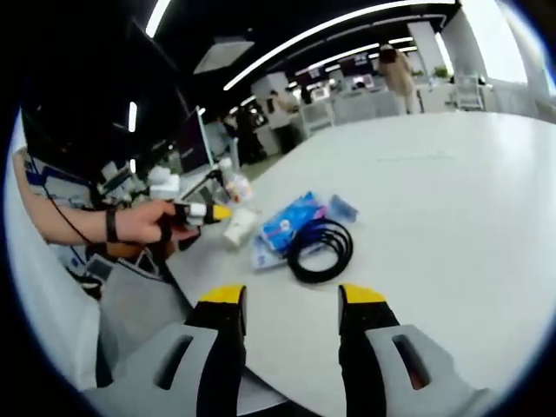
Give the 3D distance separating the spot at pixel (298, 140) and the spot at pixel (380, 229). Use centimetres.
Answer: 358.3 centimetres
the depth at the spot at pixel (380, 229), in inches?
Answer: 10.9 inches
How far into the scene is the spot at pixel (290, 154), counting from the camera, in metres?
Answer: 0.941 metres
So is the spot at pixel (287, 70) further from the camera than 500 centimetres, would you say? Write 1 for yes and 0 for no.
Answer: 0
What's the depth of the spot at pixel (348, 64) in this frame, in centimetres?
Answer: 252.0 centimetres
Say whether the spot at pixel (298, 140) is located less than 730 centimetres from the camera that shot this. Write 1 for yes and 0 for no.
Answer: 1
